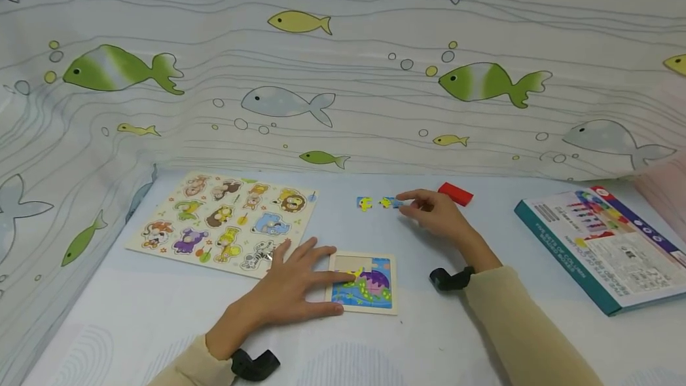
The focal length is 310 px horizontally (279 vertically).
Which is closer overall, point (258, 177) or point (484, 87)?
point (484, 87)

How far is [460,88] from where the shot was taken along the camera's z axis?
1.732 feet

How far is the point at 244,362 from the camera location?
14.35 inches

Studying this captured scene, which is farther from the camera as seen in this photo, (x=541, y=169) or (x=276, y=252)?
(x=541, y=169)

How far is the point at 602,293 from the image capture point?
0.470 metres

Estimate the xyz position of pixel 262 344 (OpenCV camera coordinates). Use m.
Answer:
(-0.109, 0.227, 0.406)

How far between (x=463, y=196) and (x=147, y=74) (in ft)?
1.977

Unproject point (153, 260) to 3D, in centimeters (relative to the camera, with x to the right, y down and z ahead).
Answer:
(-31.7, 12.7, 49.6)

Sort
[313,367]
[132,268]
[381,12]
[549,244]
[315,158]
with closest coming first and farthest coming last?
[313,367] < [381,12] < [132,268] < [549,244] < [315,158]

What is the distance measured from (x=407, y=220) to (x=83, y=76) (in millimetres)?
566

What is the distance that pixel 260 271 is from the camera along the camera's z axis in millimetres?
492

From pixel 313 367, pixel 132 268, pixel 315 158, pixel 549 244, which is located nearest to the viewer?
pixel 313 367

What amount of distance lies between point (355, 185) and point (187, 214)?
1.103 ft

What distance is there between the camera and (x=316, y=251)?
19.29 inches

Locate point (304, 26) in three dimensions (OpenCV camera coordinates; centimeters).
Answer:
(-5.6, -26.9, 44.7)

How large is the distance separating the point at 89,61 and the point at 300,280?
45.7 cm

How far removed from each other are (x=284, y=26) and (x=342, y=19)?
8.5cm

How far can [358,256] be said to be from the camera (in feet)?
1.692

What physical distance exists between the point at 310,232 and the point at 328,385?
25.6 centimetres

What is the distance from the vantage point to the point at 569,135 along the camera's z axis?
23.31 inches

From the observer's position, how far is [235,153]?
632 millimetres

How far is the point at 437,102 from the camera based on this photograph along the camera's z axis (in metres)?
0.547

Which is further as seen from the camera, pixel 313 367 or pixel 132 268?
pixel 132 268
